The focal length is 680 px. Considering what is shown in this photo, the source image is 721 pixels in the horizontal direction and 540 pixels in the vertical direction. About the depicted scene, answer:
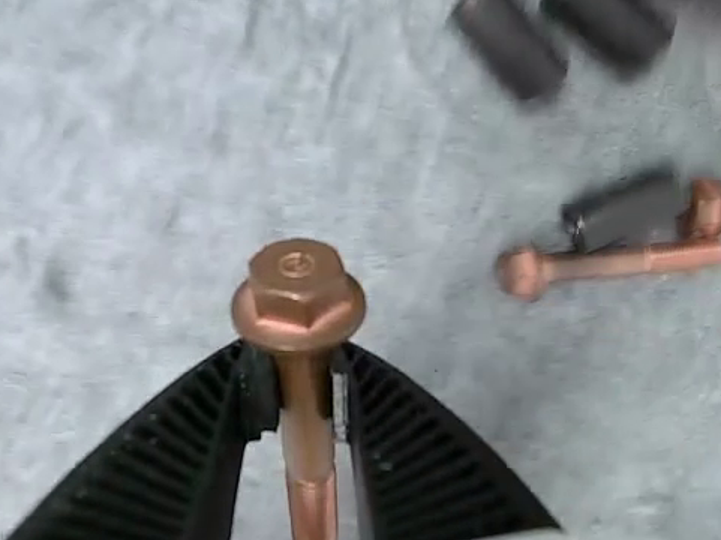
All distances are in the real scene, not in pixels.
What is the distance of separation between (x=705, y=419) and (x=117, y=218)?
8.85 inches

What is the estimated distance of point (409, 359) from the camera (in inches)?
9.63

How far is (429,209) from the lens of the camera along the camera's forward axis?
0.224 metres

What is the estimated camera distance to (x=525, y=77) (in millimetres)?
199

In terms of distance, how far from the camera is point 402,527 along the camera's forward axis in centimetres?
8.5

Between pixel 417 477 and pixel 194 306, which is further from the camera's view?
pixel 194 306

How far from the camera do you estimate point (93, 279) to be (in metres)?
0.223

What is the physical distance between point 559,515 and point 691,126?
0.154 m

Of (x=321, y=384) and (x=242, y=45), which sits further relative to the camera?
(x=242, y=45)

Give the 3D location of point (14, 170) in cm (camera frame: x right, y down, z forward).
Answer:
(-10.8, -3.1, 20.6)

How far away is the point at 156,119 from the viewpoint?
20.4 centimetres

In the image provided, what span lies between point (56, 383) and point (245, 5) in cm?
14.5

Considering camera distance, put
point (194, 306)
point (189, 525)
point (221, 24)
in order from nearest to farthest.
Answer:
point (189, 525) → point (221, 24) → point (194, 306)

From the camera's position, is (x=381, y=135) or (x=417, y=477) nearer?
(x=417, y=477)

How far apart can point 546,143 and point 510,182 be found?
1.6 centimetres

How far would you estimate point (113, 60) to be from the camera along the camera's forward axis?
19.6 centimetres

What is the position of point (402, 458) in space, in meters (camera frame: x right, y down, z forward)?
(0.006, 0.026, 0.097)

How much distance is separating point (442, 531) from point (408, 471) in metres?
0.012

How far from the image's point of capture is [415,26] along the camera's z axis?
20.2cm

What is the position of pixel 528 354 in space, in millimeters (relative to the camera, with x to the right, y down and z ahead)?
(60, 30, 249)

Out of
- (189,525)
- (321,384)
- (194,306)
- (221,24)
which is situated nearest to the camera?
(189,525)

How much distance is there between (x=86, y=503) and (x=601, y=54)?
7.29 inches

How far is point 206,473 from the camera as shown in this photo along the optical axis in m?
0.095
